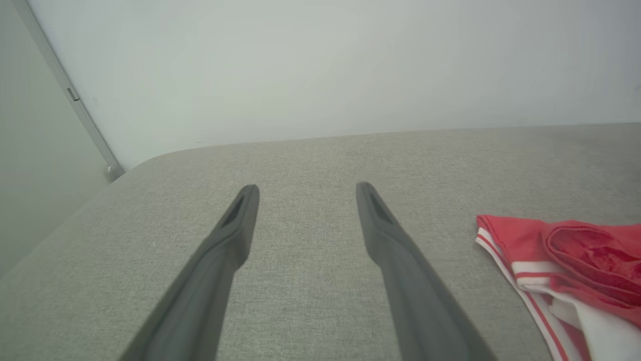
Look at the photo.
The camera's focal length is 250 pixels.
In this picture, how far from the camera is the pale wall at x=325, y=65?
55.1 cm or so.
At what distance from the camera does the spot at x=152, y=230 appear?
Looks like 27.4 cm.
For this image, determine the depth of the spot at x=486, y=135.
The spot at x=486, y=135 sits about 39.1 cm away.
